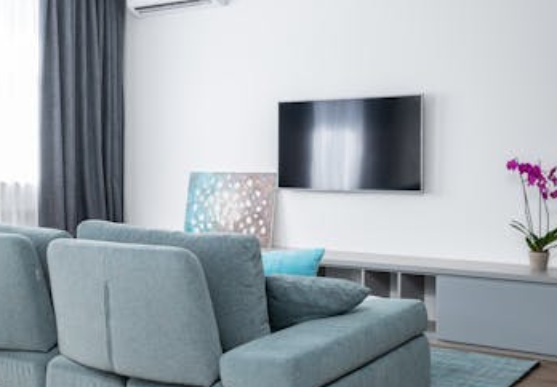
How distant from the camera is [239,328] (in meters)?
2.32

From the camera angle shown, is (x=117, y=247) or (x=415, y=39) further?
(x=415, y=39)

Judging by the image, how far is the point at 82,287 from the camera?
2366 mm

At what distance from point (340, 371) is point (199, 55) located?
4.16 metres

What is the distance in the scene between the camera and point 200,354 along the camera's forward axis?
2161 mm

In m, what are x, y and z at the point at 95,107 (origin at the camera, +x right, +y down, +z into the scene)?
(-1.50, -0.70, 6.06)

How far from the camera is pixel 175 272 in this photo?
2.14 m

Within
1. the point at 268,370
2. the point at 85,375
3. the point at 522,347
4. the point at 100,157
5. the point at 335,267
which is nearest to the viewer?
the point at 268,370

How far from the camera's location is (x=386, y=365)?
255cm

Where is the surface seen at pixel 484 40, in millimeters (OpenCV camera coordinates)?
(1306, -971, 4672)

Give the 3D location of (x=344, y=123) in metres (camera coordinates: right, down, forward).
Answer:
(0.46, -0.49, 5.16)

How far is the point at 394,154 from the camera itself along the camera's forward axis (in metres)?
4.96

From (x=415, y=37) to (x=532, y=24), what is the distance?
0.76 meters

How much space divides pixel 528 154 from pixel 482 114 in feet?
1.28

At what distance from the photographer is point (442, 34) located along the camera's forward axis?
190 inches

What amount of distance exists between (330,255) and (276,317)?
241cm

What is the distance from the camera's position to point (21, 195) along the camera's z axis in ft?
18.1

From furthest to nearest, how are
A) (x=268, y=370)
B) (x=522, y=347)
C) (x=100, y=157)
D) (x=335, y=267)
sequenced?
(x=100, y=157)
(x=335, y=267)
(x=522, y=347)
(x=268, y=370)

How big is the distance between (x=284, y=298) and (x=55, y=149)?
3.64m

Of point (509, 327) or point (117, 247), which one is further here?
point (509, 327)

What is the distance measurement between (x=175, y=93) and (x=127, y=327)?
4.09 m

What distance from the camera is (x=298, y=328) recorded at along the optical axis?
95.1 inches

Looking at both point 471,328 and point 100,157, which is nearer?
point 471,328
